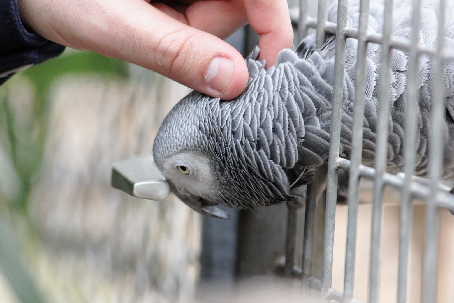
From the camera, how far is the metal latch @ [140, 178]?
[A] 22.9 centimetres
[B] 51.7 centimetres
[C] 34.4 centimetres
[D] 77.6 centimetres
A
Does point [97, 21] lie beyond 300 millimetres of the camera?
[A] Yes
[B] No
B
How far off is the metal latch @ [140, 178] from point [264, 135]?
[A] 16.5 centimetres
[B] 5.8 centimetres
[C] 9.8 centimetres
B
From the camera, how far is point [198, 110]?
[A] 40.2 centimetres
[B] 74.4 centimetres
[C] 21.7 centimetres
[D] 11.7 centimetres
C
